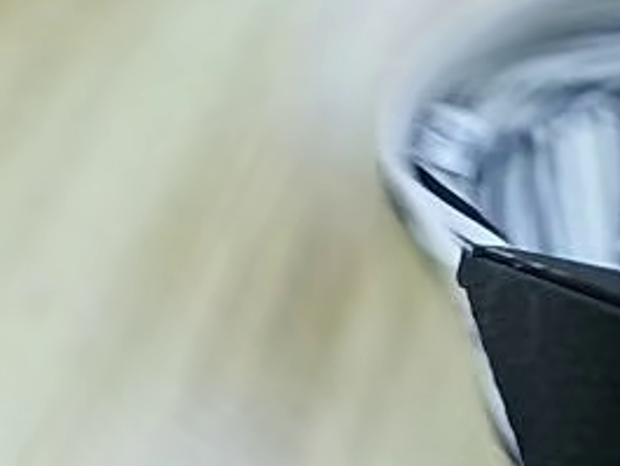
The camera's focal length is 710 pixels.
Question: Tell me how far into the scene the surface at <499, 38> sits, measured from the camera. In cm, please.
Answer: Estimated at 20.4 centimeters.

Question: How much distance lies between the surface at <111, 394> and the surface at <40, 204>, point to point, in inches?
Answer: 2.5 inches

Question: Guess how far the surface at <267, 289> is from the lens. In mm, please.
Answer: It's about 175 millimeters away.

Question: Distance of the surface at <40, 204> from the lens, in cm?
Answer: It's 19.2 centimeters away.

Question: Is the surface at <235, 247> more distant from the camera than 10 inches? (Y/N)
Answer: N

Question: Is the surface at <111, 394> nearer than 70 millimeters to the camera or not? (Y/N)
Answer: N

